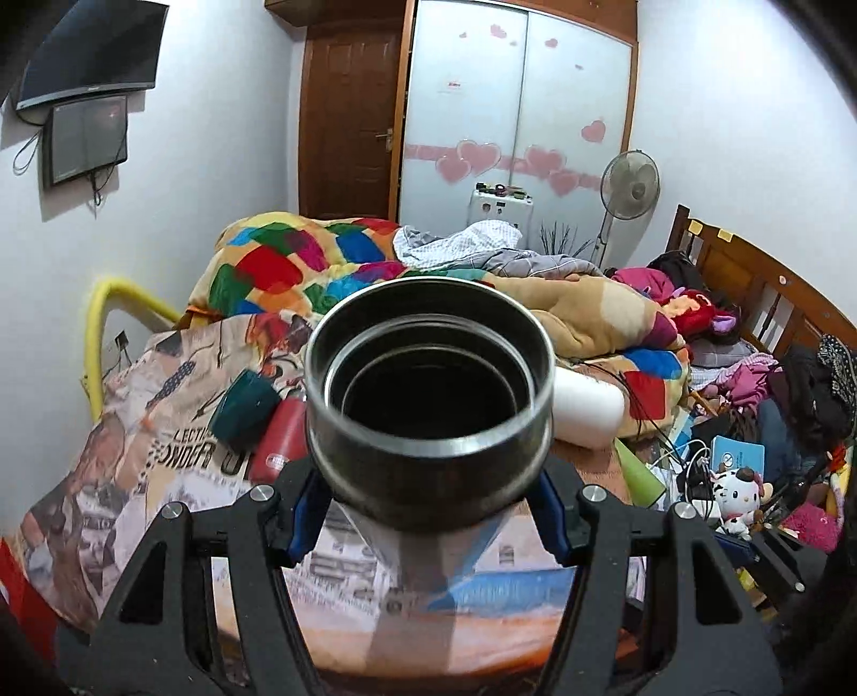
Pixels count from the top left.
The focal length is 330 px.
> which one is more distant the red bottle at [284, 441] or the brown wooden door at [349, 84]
The brown wooden door is the farther one.
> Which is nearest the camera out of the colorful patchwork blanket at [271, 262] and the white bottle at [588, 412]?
That would be the white bottle.
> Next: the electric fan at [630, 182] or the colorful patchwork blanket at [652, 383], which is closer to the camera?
Closer: the colorful patchwork blanket
